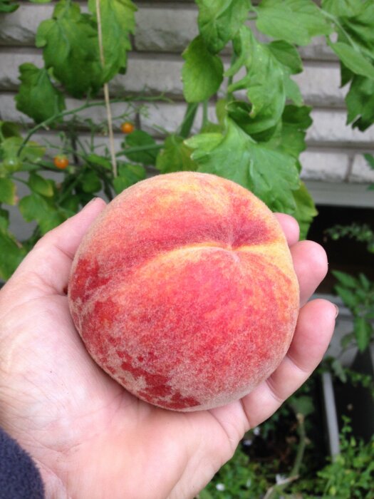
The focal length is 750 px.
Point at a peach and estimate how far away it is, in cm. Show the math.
Pixel: (186, 291)
Opposite edges: (162, 176), (209, 407)
Span in the image = sqrt((209 - 162)^2 + (407 - 176)^2) = 236 px
Actual span: about 9.2 cm
Depth = focal length * actual span / span in the image = 750 * 9.2 / 236 = 29.2 cm
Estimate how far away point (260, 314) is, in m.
0.285
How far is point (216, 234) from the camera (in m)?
0.300
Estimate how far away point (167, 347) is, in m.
0.286
